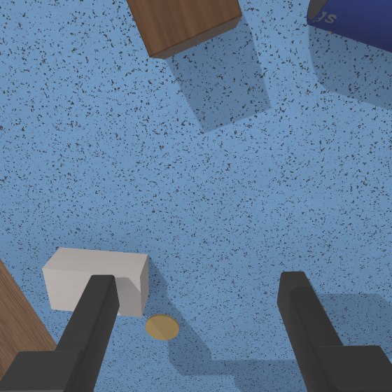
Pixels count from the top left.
<question>camera-to-spot at pixel (177,379) minus camera-to-block located at (87,262)? Answer in a sentence.</question>
<answer>I'd say 5.9 cm.</answer>
<question>Checking: how far is the spot at pixel (206,40) from my camera right now? Answer in a sentence.</question>
<answer>I'd estimate 11.7 cm.</answer>
<question>Please tell me whether the spot at pixel (166,258) or the spot at pixel (126,374) is farther from the camera. Answer in a sentence.</question>
<answer>I'd go with the spot at pixel (126,374).</answer>
<question>For this image, is the camera closer to the coin located at (162,327) or not, when compared with the spot at pixel (90,174)?</question>
<answer>No</answer>
